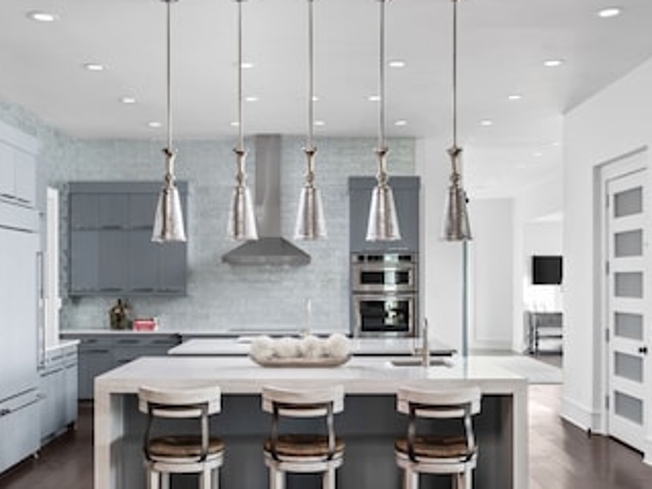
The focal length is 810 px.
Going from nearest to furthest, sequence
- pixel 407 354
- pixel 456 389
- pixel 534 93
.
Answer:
pixel 456 389 → pixel 407 354 → pixel 534 93

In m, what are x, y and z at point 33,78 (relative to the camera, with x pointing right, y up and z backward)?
(-2.46, 1.39, -6.78)

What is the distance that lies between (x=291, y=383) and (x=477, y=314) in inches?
533

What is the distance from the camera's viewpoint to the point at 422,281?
929cm

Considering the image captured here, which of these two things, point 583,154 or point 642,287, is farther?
point 583,154

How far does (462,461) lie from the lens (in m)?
4.12

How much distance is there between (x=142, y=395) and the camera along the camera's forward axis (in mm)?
4088

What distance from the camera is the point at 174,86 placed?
23.2 feet

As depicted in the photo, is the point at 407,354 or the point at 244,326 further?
the point at 244,326

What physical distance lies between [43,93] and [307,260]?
3.34 metres

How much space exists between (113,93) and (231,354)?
2896 mm

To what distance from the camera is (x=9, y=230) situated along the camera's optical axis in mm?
6015

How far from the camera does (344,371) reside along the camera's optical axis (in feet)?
15.3

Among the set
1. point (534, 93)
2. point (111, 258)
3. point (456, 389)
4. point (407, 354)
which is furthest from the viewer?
point (111, 258)

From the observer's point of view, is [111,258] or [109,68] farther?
[111,258]

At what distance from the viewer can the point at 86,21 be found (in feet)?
17.4

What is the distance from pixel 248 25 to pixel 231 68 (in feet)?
3.53

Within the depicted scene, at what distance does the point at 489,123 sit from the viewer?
891 centimetres

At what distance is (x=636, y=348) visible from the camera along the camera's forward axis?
682 centimetres

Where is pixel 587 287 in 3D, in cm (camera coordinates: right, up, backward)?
(248, -41, -780)

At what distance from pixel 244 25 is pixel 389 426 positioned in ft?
9.16

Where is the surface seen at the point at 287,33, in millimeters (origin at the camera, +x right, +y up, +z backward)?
(-273, 1451, -5659)

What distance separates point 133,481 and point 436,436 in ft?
5.77
